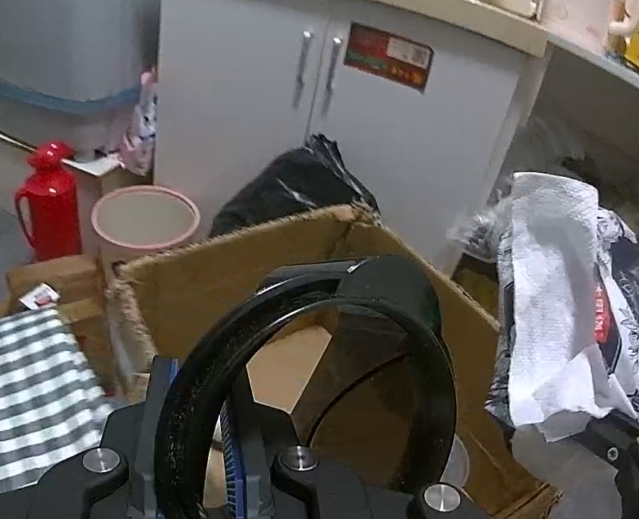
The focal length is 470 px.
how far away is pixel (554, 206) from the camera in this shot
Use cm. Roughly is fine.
~16 cm
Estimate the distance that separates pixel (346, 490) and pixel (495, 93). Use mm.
~739 mm
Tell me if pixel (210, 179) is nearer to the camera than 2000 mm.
yep
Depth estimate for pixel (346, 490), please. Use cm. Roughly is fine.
~7 cm
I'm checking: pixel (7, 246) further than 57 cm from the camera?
yep
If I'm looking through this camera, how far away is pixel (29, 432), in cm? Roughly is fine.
~26 cm
